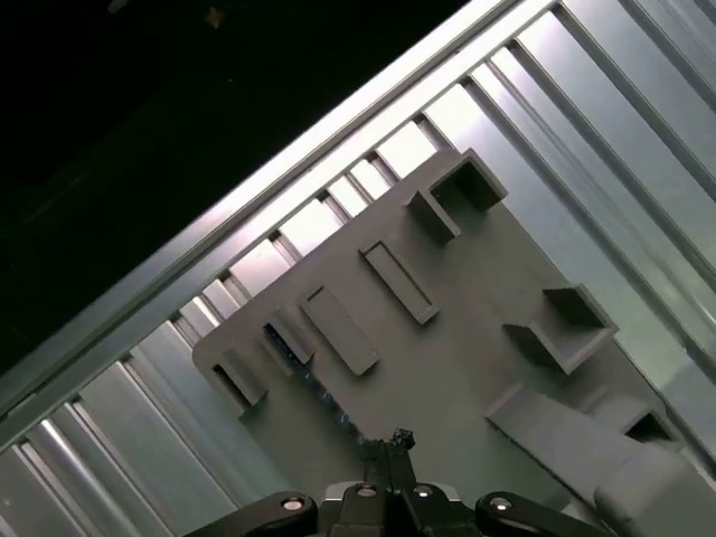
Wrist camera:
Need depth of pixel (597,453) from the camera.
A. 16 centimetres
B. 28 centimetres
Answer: A.
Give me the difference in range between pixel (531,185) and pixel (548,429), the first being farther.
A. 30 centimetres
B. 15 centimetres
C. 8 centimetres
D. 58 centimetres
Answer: C.
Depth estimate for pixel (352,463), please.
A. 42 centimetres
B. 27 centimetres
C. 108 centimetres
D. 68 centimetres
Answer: B.
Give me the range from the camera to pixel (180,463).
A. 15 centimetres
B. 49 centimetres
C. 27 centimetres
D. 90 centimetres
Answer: C.
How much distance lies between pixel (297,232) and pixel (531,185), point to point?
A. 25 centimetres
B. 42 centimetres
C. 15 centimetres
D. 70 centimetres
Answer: C.
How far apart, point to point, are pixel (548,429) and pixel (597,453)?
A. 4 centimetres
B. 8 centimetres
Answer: A.
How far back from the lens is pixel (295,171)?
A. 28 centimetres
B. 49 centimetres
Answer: A.
